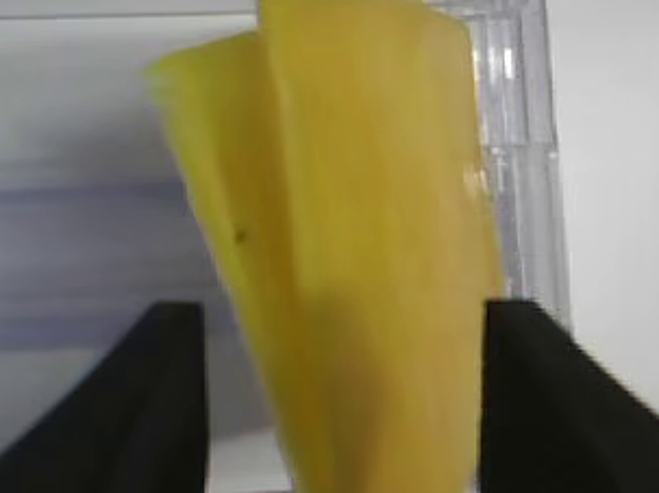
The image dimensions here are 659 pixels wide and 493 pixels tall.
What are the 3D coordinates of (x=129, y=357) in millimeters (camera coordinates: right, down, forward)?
(-19, 10, 103)

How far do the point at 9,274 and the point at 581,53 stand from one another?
134 millimetres

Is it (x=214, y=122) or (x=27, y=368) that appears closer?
(x=214, y=122)

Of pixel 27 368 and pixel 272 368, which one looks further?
pixel 27 368

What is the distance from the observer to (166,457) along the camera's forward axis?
0.099 meters

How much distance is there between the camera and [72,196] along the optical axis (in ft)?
0.768

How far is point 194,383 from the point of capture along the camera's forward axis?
11.1 centimetres

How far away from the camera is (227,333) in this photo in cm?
23.8

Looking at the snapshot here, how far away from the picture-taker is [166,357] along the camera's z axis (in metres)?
0.102

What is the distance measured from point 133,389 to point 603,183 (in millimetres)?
156

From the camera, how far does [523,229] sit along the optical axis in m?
0.231

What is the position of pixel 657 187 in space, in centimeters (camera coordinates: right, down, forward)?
(7.1, -1.3, 22.9)

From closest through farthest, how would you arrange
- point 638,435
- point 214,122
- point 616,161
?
point 638,435 < point 214,122 < point 616,161

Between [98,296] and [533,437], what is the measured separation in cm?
15.5

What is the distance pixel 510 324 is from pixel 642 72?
0.134m

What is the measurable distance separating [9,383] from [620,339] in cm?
13.3

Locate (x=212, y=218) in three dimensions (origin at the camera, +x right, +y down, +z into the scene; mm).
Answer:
(-15, -4, 137)

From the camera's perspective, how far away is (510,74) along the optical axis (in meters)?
0.227

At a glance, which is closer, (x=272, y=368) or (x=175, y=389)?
(x=175, y=389)

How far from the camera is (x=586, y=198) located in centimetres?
23.0

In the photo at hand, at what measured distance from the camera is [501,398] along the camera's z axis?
0.356ft

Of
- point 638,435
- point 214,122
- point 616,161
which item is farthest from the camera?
point 616,161

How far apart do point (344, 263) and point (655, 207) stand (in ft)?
0.371
